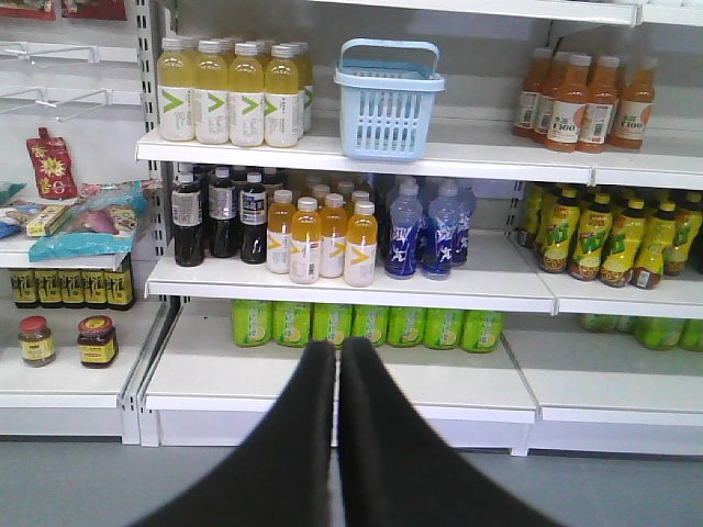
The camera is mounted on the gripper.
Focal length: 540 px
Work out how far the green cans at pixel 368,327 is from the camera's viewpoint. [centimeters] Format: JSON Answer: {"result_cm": 138.6}
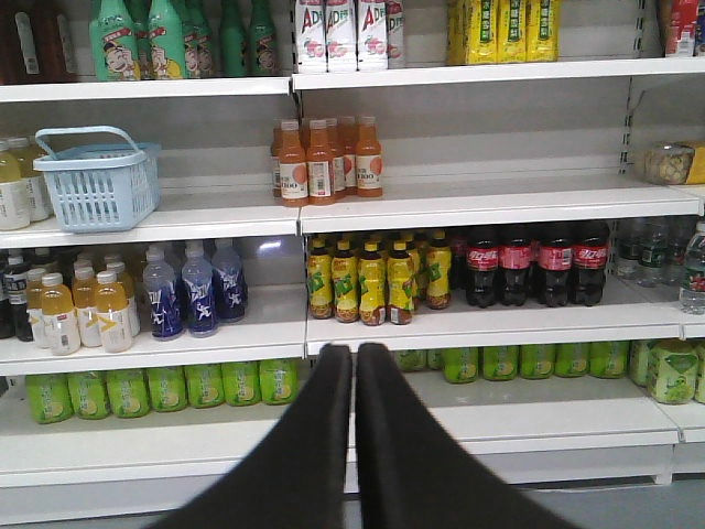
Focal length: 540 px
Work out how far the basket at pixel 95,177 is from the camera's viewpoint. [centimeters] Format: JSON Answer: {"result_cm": 108.6}
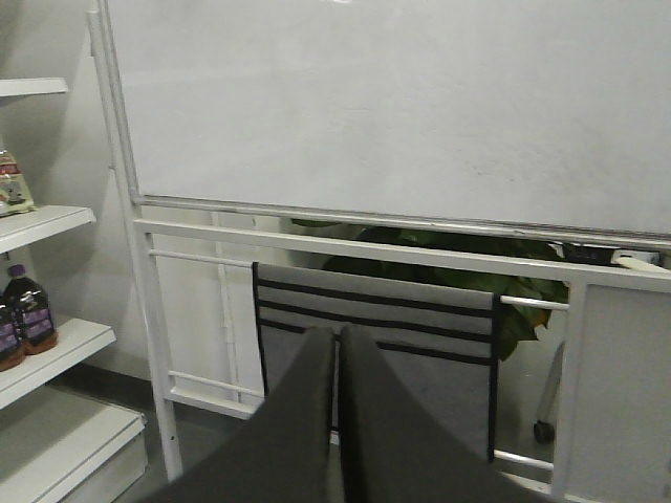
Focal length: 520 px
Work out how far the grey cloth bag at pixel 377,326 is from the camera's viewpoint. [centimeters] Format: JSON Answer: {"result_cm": 80.4}
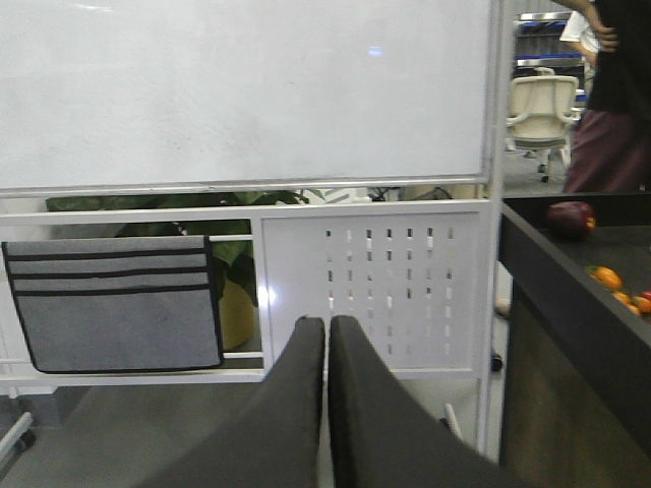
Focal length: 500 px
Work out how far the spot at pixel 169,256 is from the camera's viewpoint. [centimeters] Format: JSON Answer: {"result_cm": 97.1}
